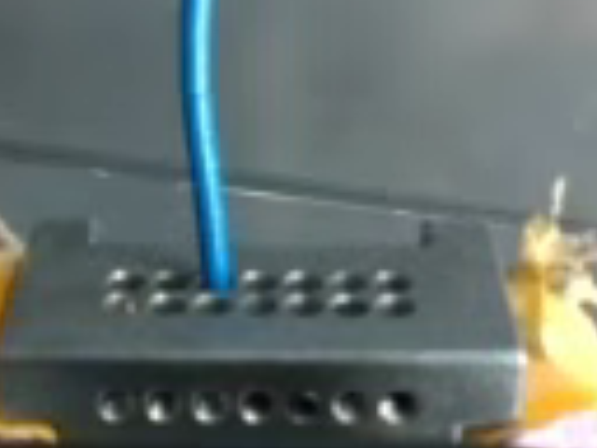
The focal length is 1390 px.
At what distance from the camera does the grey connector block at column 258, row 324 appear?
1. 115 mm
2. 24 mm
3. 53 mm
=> 1.
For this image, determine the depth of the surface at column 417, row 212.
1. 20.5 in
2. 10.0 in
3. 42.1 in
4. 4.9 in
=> 2.
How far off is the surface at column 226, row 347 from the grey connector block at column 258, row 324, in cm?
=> 0.4 cm
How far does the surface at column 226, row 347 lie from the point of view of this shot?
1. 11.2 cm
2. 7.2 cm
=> 1.
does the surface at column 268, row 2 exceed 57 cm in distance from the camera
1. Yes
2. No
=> 2.
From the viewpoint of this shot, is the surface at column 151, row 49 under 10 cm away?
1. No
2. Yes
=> 1.
